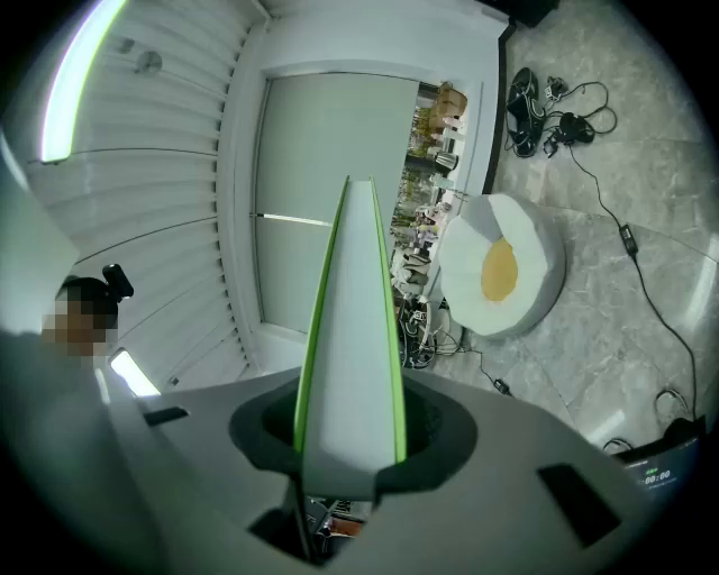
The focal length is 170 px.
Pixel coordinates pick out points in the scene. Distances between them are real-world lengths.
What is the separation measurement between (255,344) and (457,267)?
10.779ft

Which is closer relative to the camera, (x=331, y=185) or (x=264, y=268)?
(x=331, y=185)

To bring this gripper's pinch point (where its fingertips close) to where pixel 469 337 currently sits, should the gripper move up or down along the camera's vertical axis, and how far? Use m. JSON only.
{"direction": "down", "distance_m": 0.425}

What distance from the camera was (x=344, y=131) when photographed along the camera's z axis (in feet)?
4.525

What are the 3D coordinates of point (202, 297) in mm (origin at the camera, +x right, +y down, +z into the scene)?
(-2014, 162, 1753)

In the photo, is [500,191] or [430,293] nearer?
[500,191]

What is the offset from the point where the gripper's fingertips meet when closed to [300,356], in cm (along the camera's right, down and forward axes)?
(-94.0, 115.4, 252.4)

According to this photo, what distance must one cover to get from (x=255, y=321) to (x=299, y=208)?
201.3cm

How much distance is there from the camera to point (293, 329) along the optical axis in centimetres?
267.3

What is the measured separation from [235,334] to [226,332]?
23.8 cm

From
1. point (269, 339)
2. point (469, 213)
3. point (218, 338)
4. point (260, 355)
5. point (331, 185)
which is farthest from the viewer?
point (260, 355)

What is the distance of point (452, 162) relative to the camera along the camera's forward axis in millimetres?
1290

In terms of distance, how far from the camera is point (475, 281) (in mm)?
1091

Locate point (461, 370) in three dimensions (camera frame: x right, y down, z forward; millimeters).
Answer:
(939, 771, 1289)

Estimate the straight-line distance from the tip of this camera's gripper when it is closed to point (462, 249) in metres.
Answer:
1.370

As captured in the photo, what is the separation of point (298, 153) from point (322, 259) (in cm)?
127.4

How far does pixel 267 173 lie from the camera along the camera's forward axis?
1653 millimetres

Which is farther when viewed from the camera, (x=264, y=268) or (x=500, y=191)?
(x=264, y=268)

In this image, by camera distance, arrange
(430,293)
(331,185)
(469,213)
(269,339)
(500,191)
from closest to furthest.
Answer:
(469,213)
(500,191)
(331,185)
(430,293)
(269,339)

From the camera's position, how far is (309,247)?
2011mm

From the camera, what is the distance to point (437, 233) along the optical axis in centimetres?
160.8

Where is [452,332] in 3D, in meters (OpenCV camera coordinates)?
(0.857, 0.436, 1.376)

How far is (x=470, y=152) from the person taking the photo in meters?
1.144

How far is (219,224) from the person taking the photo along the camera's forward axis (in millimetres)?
1703

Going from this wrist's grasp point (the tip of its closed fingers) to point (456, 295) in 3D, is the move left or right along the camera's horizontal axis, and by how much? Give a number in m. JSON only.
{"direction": "right", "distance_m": 0.774}

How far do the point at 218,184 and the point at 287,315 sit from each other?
2045 mm

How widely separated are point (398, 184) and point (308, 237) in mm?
1175
